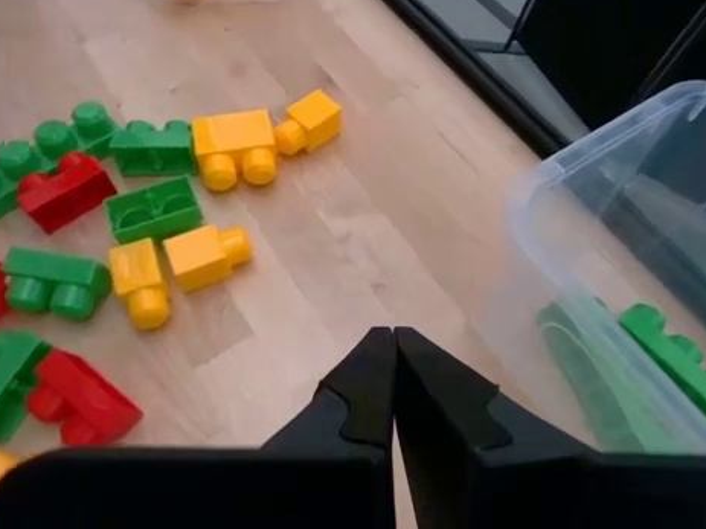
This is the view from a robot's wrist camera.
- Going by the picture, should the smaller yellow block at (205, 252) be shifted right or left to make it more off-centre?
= left
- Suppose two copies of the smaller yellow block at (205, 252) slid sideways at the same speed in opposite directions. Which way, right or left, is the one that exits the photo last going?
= right
